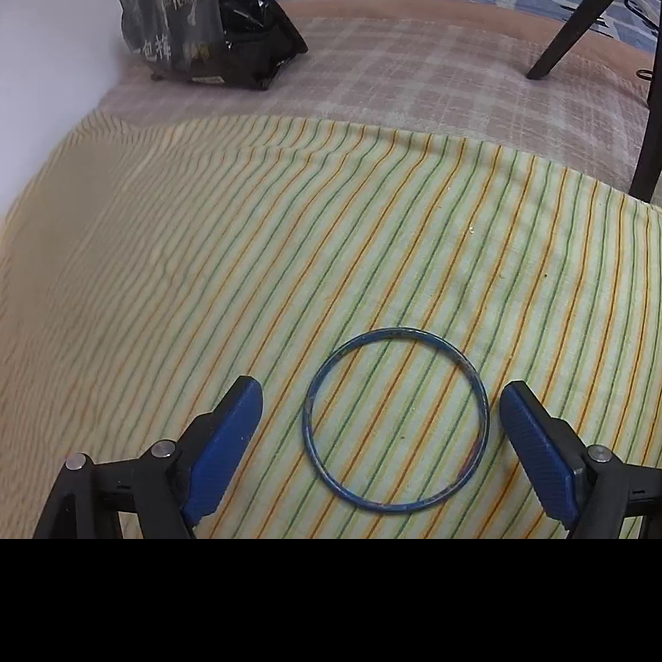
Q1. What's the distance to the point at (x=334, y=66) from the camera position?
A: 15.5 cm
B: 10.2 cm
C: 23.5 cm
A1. C

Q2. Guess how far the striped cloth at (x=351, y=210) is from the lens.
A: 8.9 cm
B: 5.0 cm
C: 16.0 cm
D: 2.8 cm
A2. C

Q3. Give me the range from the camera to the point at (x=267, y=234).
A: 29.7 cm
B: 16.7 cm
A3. B

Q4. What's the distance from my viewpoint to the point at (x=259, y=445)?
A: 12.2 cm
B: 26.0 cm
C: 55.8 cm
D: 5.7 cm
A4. A

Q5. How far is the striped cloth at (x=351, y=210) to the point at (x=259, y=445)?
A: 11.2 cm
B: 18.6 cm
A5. A

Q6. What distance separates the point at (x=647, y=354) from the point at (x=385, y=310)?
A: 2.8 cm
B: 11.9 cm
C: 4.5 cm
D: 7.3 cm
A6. B

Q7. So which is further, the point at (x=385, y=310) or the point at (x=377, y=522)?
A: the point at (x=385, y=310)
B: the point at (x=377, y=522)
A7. A

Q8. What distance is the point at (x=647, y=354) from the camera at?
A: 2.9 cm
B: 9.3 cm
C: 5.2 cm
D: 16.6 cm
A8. B

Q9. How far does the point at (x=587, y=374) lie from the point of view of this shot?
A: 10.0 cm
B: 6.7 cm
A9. A

